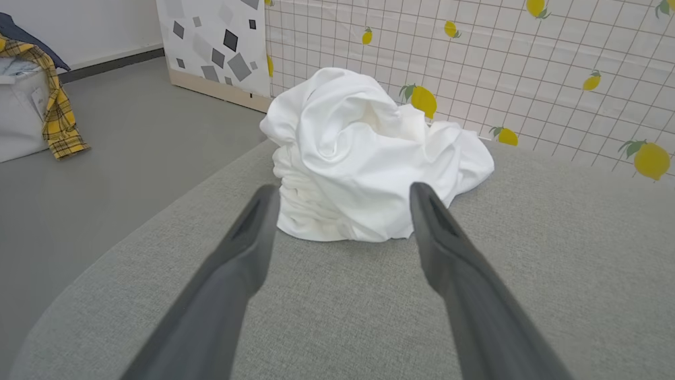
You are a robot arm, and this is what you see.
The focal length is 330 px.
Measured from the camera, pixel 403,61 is 91.8 centimetres away.
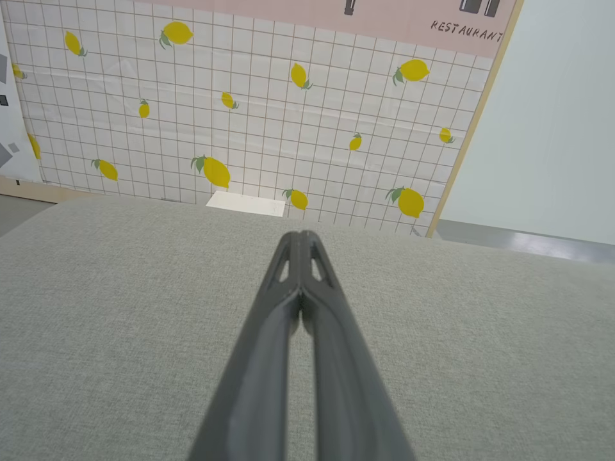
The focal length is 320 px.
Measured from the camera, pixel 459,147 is 83.3 centimetres away.
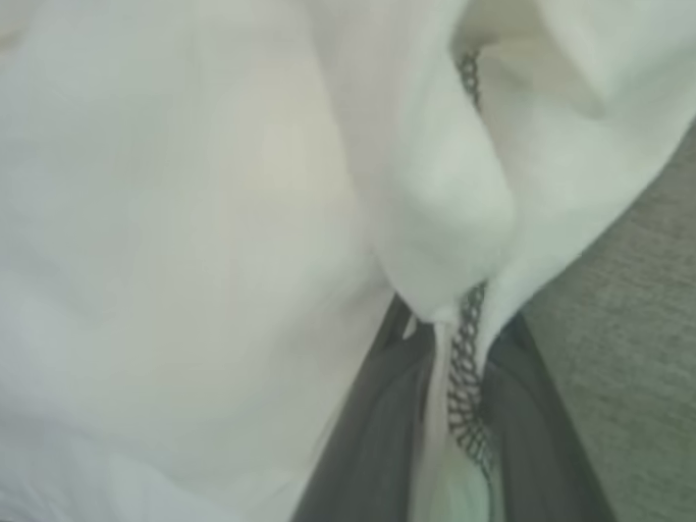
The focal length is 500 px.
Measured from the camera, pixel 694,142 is 7.2 centimetres away.
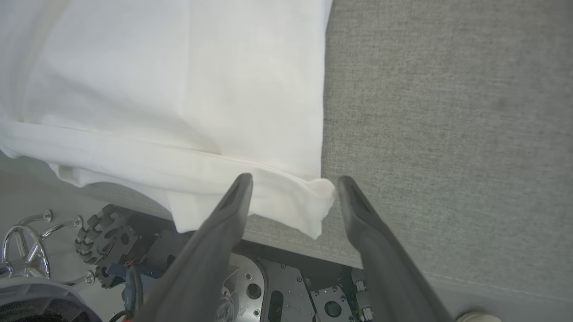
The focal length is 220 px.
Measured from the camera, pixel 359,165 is 12.1 centimetres away.
